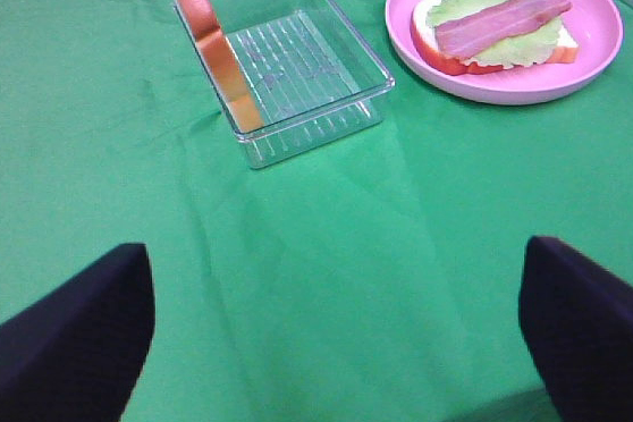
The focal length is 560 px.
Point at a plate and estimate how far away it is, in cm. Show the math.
Pixel: (592, 20)
Edges: (387, 26), (622, 26)
Size in pixels = 622 - 387 = 235 px
True size ~ 20.7 cm
Distance from the camera = focal length * true size / size in pixels = 560 * 20.7 / 235 = 49.3 cm
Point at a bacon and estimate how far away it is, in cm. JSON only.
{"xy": [462, 38], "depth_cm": 49.5}
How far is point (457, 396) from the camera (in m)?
0.334
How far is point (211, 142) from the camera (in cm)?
46.5
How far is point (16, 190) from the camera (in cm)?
44.1
